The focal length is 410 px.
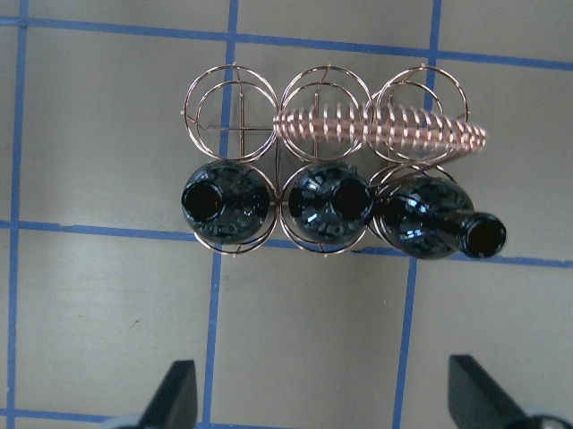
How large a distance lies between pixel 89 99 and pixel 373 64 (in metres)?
0.34

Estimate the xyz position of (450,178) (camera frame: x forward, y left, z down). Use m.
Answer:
(0.495, -0.190, -0.040)

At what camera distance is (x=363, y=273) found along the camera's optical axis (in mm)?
504

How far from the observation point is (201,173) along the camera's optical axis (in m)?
0.36

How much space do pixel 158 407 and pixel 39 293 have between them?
476mm

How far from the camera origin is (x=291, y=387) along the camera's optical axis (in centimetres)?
51.5

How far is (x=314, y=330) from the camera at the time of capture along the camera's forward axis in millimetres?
509

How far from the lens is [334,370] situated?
514 mm

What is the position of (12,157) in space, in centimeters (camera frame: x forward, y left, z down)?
(48.9, 33.2, -6.5)

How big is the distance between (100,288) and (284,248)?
228 mm

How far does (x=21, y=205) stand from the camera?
493 millimetres

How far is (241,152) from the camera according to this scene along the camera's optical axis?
19.18 inches

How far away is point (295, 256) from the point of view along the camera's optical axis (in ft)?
1.65

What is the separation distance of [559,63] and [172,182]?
481 millimetres

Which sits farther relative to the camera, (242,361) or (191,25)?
(242,361)
